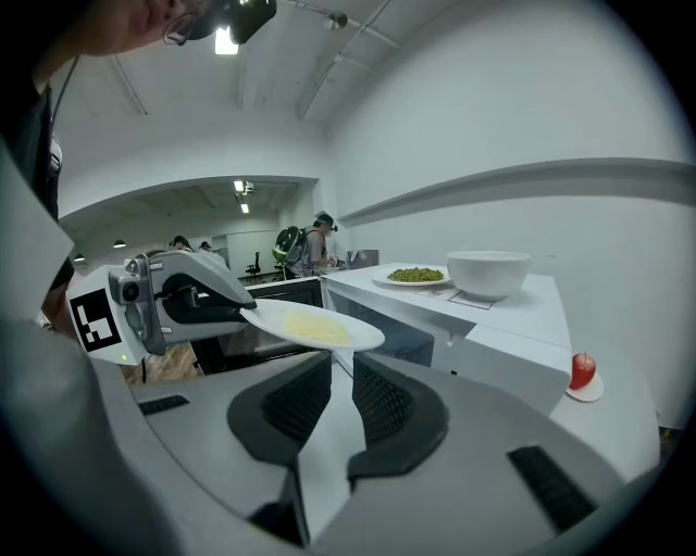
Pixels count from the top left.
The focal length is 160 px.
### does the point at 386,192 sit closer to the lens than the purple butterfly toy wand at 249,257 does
No purple butterfly toy wand visible

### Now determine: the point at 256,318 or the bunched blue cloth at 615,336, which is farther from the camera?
No bunched blue cloth in view

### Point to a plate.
312,325

